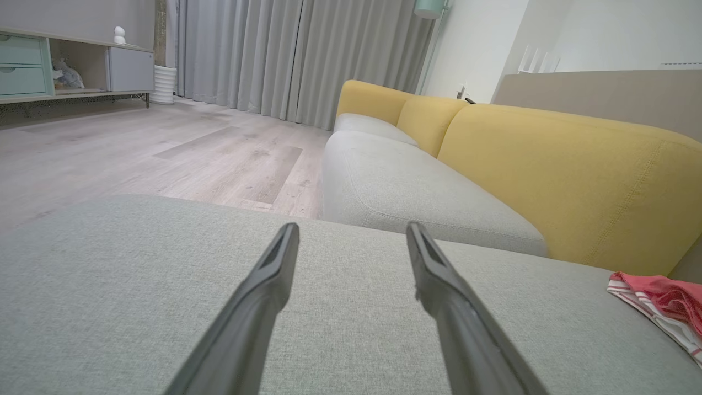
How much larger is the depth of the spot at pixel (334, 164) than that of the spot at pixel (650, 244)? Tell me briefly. 1.5 ft, approximately.
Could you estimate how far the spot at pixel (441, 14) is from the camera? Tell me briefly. I'd say 9.2 ft.
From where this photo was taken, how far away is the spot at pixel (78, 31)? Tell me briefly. Its depth is about 6.2 ft.
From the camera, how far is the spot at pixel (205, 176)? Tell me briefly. 4.5 ft, roughly.
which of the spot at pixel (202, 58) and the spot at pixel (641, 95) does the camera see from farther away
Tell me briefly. That's the spot at pixel (202, 58).
